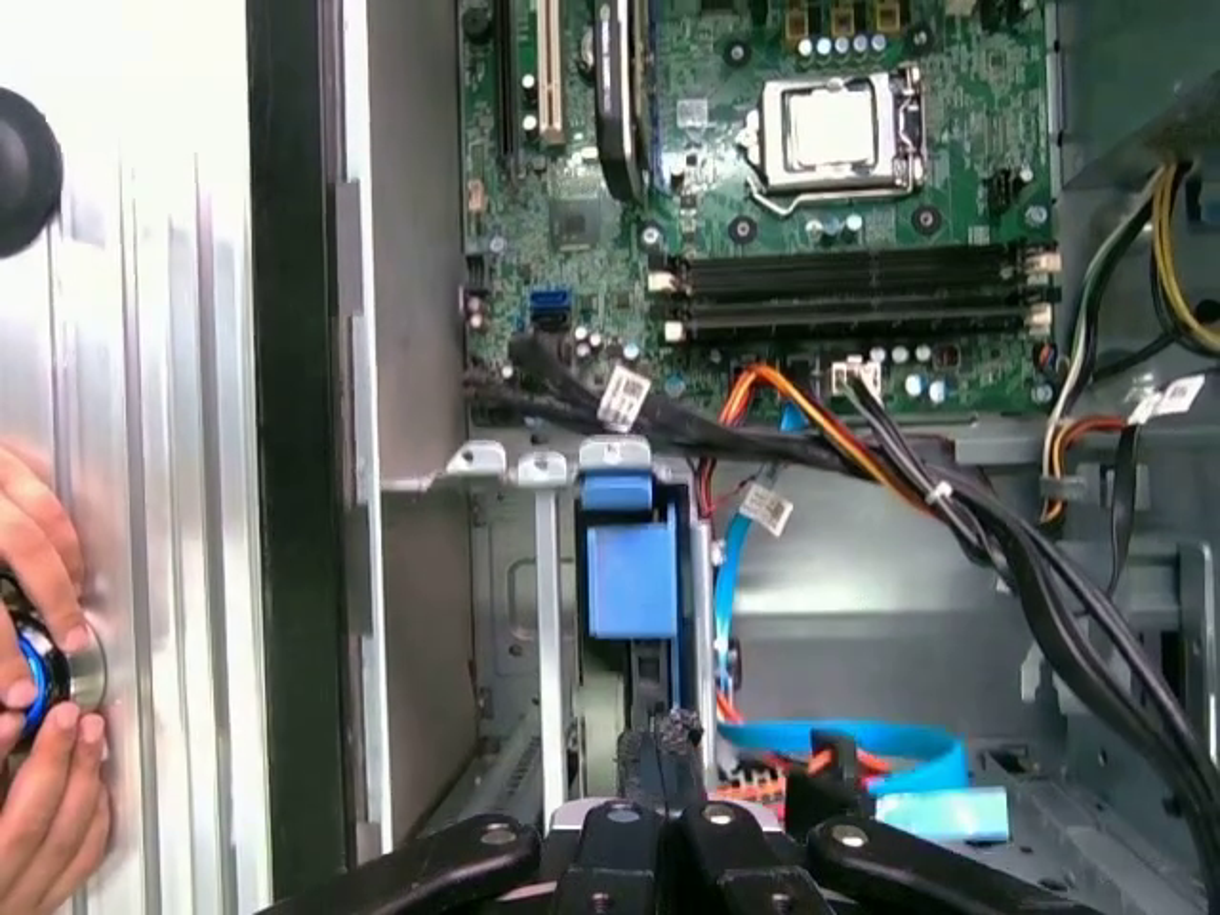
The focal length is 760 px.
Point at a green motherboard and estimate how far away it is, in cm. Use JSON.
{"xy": [548, 227], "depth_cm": 32.4}
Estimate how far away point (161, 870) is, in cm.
36.4
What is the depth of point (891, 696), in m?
0.327
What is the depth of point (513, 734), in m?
0.323
